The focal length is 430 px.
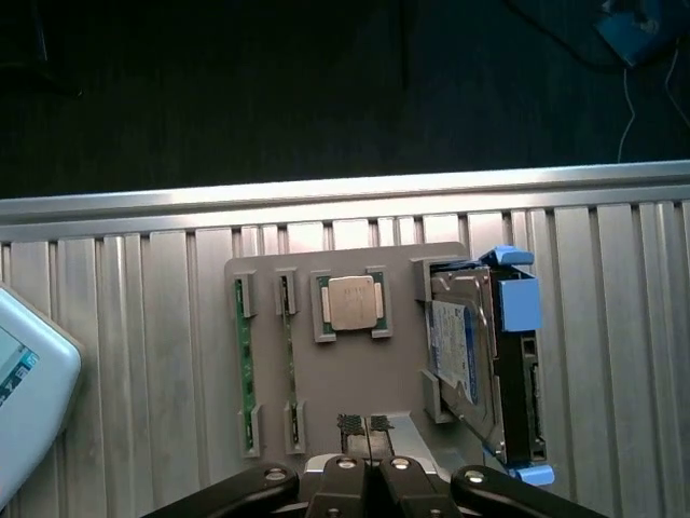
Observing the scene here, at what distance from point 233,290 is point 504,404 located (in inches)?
8.37

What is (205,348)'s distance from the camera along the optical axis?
0.364m

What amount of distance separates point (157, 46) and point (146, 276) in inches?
45.13

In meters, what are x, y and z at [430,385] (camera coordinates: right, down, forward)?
(0.068, 0.095, 0.332)

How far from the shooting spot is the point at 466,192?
14.98 inches

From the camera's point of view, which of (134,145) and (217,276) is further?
(134,145)

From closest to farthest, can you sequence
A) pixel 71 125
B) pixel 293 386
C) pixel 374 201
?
pixel 293 386 → pixel 374 201 → pixel 71 125

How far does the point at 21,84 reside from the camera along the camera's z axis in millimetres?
1208

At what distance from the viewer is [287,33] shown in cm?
125.2

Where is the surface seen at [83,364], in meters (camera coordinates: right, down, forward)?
(-0.206, 0.079, 0.332)

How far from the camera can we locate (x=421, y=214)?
0.377m

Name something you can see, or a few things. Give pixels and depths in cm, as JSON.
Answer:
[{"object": "processor chip", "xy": [352, 303], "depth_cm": 34.8}, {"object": "grey fixture", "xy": [345, 372], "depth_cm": 35.9}, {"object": "hard drive", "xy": [474, 356], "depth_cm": 24.5}]

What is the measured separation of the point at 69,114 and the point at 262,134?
55.6 cm

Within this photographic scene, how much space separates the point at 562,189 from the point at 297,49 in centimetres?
108.8

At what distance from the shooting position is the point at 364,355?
36.0 centimetres

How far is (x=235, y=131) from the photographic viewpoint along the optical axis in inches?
48.13

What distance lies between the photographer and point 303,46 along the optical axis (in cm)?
125.0

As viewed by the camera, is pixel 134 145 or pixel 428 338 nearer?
pixel 428 338
